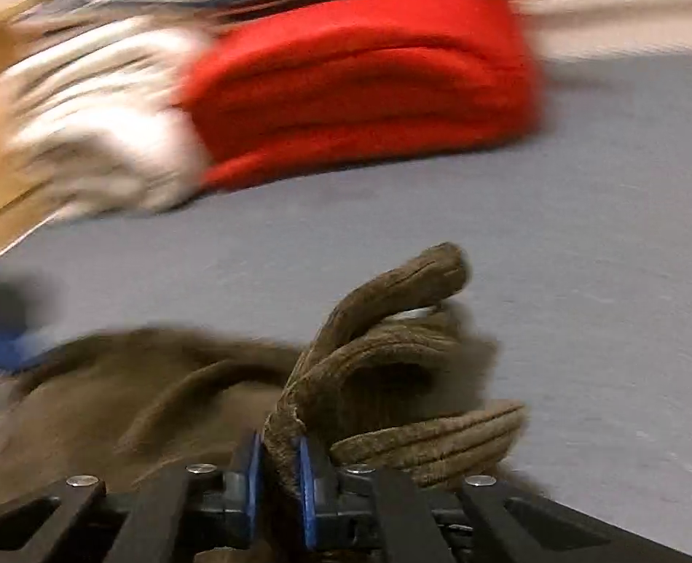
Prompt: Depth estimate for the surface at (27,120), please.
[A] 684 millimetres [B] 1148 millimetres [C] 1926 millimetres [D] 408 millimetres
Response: B

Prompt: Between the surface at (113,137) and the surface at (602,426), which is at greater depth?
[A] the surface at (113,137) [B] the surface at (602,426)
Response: A

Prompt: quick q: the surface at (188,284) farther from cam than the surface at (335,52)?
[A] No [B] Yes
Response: A

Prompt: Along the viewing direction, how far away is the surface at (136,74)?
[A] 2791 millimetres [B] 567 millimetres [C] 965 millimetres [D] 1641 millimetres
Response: C

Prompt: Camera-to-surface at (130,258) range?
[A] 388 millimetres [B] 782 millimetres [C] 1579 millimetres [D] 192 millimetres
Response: B

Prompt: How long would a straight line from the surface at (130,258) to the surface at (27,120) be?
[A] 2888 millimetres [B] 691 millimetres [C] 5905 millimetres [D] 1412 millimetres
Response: B

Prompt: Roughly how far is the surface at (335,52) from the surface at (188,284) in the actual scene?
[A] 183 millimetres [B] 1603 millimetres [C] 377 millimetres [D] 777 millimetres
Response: C

